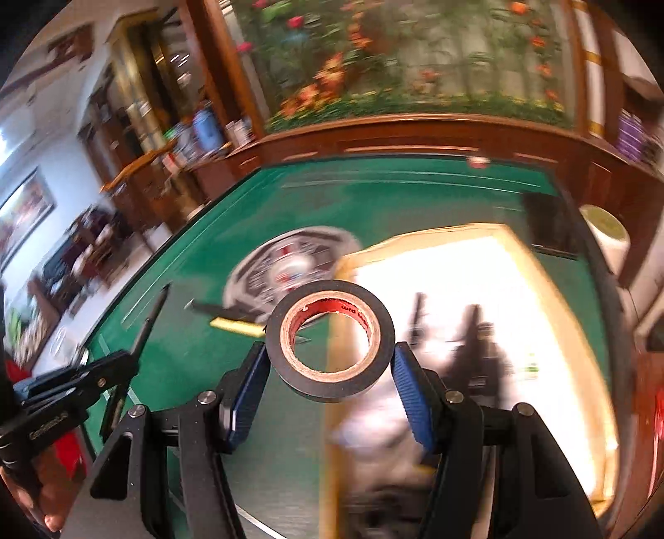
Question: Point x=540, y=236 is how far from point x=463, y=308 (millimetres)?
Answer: 179 millimetres

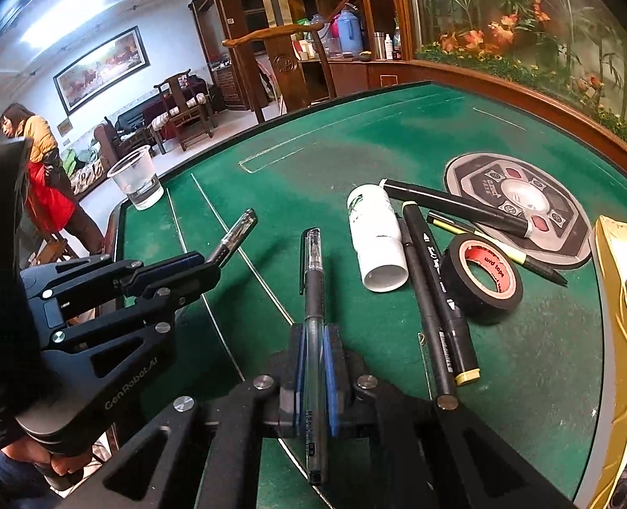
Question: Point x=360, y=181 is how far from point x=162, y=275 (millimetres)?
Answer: 203 millimetres

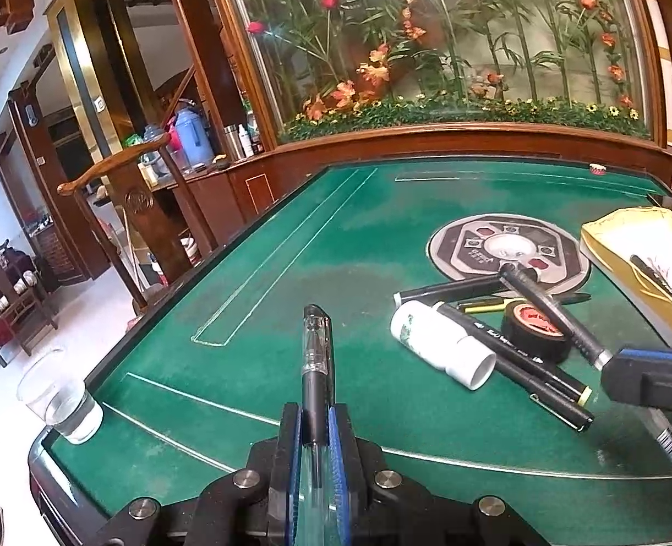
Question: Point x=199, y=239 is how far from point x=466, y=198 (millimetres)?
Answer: 1556 millimetres

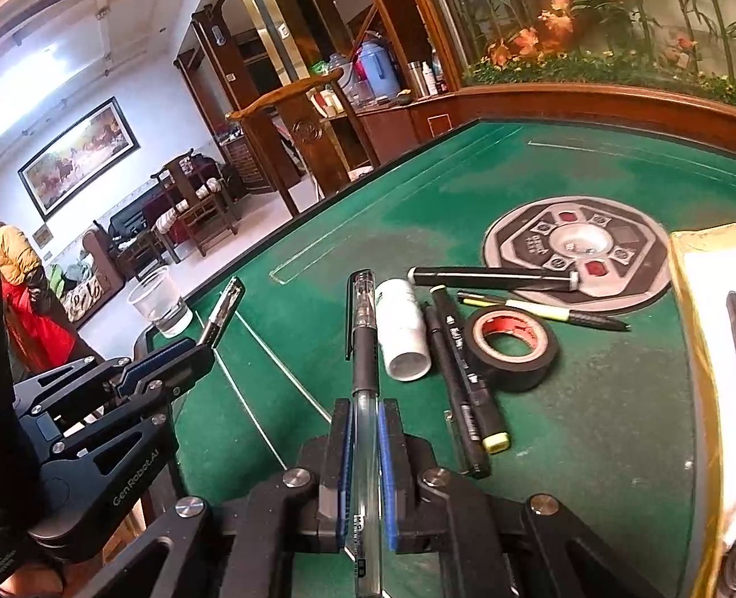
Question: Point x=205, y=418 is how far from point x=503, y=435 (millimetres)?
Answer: 244 millimetres

